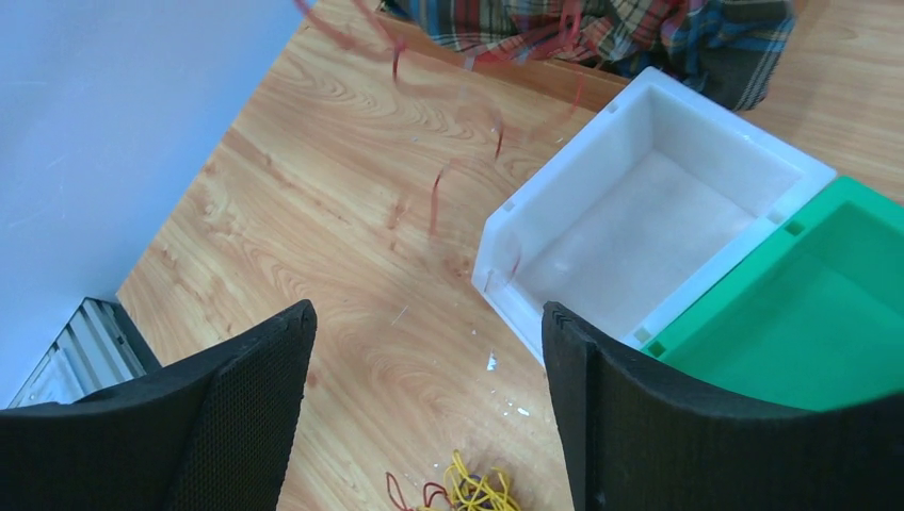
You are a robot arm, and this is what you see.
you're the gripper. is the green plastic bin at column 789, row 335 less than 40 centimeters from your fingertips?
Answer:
Yes.
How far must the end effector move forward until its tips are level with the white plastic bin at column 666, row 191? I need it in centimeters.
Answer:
Around 16.7 centimeters to go.
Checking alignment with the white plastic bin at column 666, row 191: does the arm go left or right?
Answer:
Going by the photo, right.
